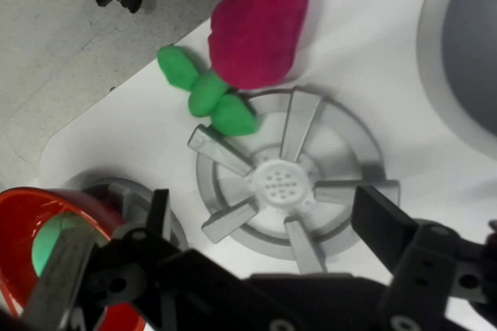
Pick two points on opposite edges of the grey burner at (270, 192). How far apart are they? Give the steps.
Real span ≈ 13.9 cm
Edge pixels: (204, 231), (370, 136)
Apparent span = √((370 − 204)² + (231 − 136)²) = 191 px
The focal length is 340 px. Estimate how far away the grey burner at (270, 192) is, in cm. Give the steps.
Distance from the camera = focal length × real span / apparent span = 340 × 13.9 / 191 = 24.7 cm
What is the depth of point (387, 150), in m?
0.22
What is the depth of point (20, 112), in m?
0.96
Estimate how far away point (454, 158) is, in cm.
20.4
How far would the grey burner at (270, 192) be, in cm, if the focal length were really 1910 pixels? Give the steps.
Distance from the camera = focal length × real span / apparent span = 1910 × 13.9 / 191 = 139.0 cm
